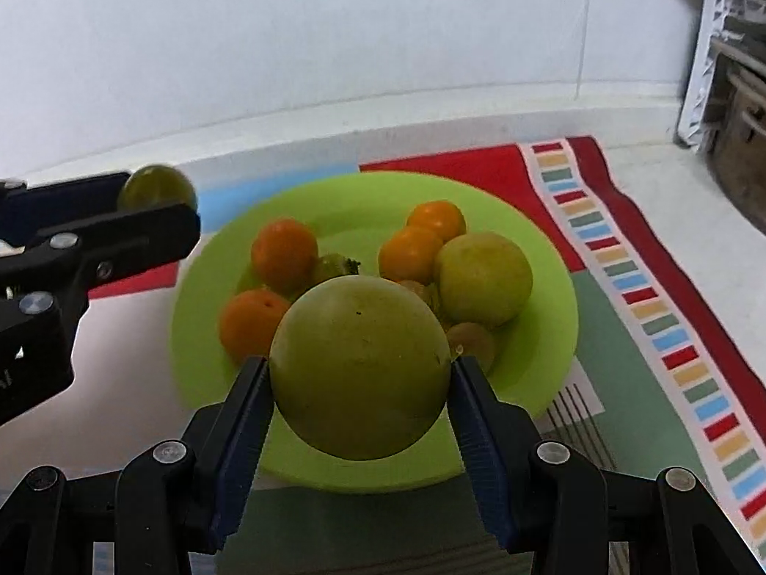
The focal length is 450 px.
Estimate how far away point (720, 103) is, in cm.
30.8
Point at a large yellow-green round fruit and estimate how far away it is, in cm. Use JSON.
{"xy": [362, 367], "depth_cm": 9.4}
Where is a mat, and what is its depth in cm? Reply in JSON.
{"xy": [684, 349], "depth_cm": 20.4}
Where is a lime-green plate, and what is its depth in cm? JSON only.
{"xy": [545, 327], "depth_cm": 21.1}
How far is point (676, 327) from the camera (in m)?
0.216
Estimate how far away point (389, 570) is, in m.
0.146
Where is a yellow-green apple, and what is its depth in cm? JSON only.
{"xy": [483, 279], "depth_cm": 20.7}
